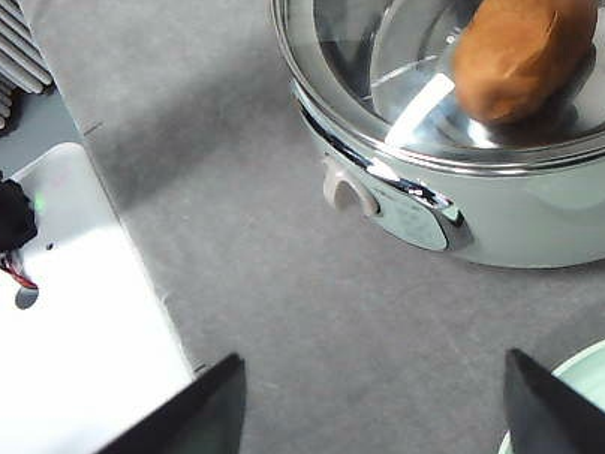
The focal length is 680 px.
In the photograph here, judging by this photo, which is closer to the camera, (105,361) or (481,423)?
(481,423)

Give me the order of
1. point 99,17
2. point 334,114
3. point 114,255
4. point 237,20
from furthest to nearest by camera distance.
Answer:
point 99,17
point 237,20
point 114,255
point 334,114

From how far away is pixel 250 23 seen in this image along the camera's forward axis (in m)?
0.53

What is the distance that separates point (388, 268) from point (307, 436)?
0.11 meters

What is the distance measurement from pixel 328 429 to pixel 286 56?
0.21 metres

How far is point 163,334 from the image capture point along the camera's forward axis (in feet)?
1.47

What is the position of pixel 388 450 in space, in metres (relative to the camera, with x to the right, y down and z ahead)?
(0.047, 0.123, 0.373)

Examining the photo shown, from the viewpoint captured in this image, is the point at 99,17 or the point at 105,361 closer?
the point at 105,361

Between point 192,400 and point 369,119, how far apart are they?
21.6 centimetres

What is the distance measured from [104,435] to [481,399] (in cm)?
23.3

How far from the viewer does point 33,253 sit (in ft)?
1.69

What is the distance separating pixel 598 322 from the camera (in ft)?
1.16

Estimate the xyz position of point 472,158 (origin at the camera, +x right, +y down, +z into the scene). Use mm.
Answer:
(69, -28, 270)

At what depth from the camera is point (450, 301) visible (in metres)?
0.39

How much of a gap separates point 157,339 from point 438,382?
18.4 cm

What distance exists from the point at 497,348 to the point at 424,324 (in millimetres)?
44

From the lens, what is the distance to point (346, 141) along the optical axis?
308 millimetres

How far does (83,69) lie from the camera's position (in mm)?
572

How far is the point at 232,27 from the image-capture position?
1.744 feet

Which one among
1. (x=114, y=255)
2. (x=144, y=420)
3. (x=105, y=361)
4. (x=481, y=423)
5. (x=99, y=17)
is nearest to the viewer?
(x=144, y=420)

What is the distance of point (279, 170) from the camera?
46.8 centimetres

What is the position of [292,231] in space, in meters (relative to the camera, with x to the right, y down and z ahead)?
(-0.006, 0.003, 0.445)
